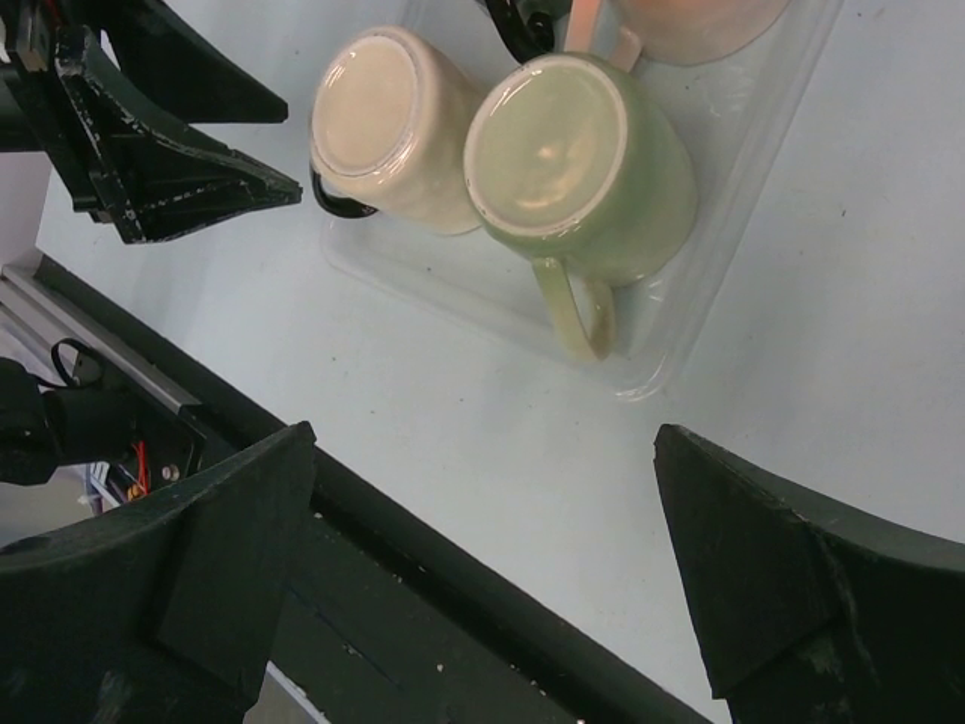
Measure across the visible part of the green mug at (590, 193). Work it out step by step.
Real size ≈ 11.0 cm
Edge pixels: (511, 75), (645, 276)
Size in pixels = √((645 − 511)² + (276 − 75)²) = 242 px
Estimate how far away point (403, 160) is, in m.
0.272
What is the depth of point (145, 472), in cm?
48.6
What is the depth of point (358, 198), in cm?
28.9
